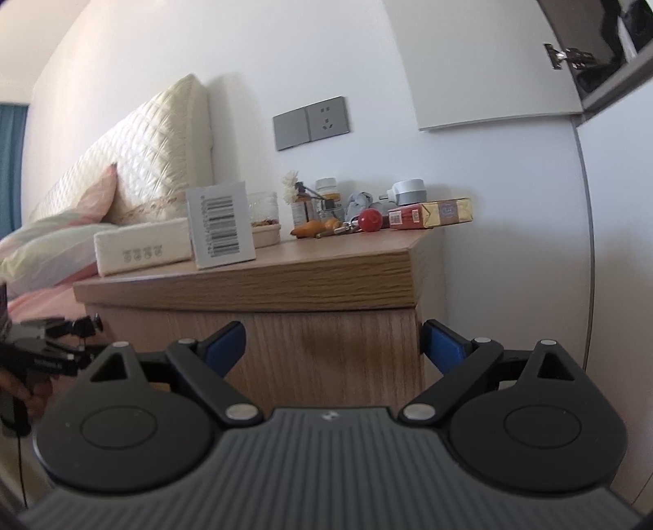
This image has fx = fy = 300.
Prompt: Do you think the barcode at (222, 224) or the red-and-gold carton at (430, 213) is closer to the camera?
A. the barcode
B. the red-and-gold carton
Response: A

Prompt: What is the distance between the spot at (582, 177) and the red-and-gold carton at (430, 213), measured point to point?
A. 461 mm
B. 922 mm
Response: A

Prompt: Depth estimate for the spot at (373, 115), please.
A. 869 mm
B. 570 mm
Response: B

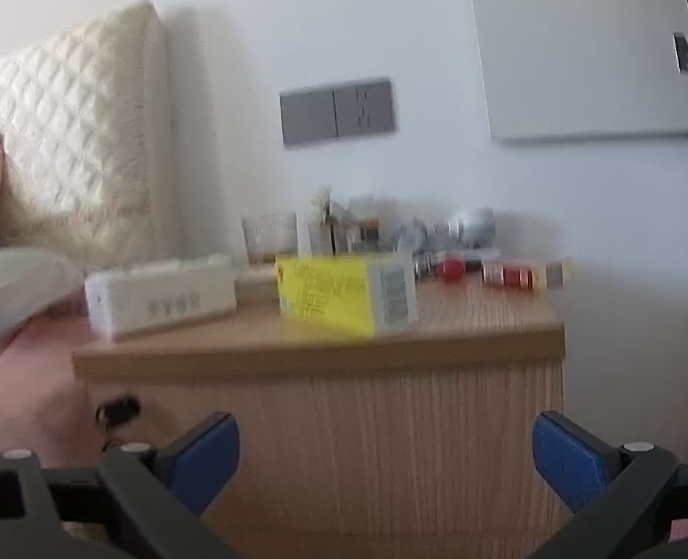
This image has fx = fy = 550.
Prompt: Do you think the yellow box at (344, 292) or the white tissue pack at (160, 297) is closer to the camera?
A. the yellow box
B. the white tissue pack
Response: A

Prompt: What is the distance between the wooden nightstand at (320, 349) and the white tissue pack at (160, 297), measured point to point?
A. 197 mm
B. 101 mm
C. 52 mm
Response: A

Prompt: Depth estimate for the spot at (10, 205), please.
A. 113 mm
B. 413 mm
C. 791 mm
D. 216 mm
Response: C

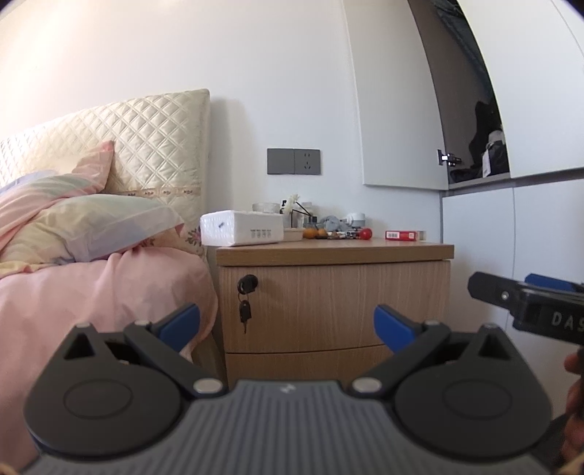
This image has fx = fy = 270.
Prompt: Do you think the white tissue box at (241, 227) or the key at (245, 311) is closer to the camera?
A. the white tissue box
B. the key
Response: B

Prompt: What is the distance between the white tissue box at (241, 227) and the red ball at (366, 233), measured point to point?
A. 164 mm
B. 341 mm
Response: B

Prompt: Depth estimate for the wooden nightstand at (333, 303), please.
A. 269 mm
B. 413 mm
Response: B

